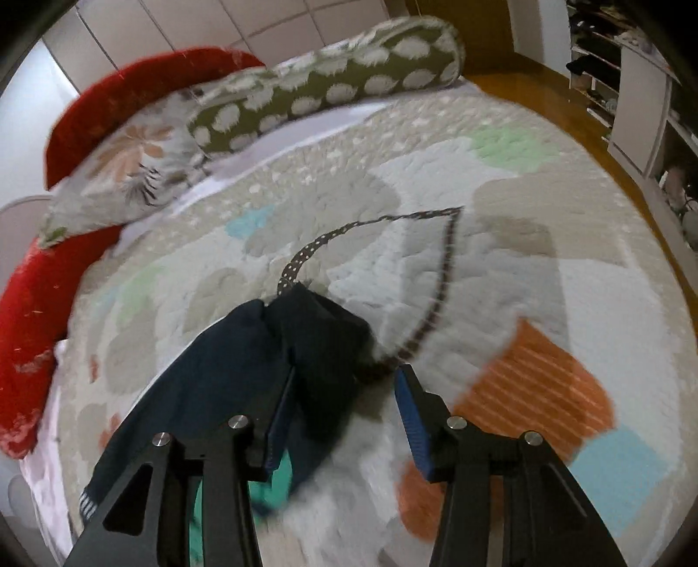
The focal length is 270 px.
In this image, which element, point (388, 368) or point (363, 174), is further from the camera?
point (363, 174)

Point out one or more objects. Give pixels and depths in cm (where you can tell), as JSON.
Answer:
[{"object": "bed you see wood flooring", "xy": [563, 110]}, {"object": "quilted bedspread", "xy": [502, 244], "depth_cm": 12.9}, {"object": "floral pillow", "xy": [126, 175]}, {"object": "olive spotted bolster", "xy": [322, 83], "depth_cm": 24.9}]

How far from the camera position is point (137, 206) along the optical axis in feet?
1.044

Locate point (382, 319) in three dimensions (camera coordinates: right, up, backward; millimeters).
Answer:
(20, -10, -140)

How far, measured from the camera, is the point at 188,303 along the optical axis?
0.663 ft

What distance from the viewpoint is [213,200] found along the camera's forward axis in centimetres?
27.8

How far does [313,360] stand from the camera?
4.79 inches

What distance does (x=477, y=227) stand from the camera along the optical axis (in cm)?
14.0

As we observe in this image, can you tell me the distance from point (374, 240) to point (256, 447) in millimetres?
131

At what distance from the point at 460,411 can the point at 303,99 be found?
1.171 ft

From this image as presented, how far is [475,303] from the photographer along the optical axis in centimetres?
12.3

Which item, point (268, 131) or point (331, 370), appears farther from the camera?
point (268, 131)

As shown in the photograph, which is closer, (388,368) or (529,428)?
(529,428)

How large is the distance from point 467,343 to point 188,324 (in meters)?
0.200

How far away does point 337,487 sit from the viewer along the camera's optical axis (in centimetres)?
11.0

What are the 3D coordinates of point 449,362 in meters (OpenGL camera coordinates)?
(0.050, -0.029, -0.118)

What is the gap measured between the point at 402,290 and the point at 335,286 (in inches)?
1.58

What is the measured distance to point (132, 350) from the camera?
0.681 ft
